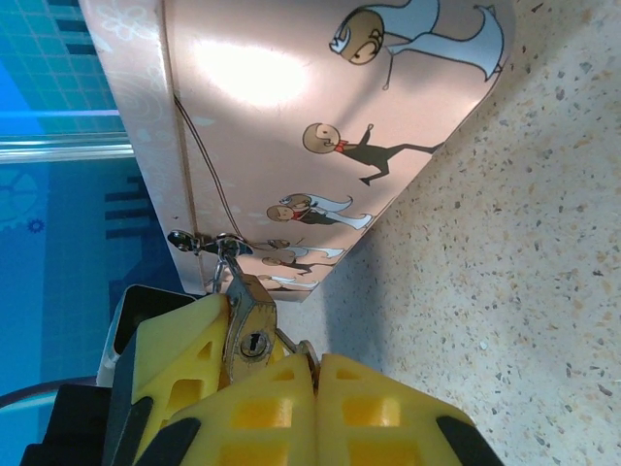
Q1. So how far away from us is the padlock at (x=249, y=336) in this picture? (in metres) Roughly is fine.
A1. It's about 0.12 m away.

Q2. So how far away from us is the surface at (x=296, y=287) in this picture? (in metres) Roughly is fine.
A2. It's about 0.23 m away.

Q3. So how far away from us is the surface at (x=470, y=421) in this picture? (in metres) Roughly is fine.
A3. It's about 0.06 m away.

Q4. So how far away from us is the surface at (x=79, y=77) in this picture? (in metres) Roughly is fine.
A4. It's about 0.68 m away.

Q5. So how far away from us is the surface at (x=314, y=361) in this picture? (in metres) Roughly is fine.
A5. It's about 0.09 m away.

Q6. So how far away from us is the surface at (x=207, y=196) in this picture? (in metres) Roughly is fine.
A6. It's about 0.14 m away.

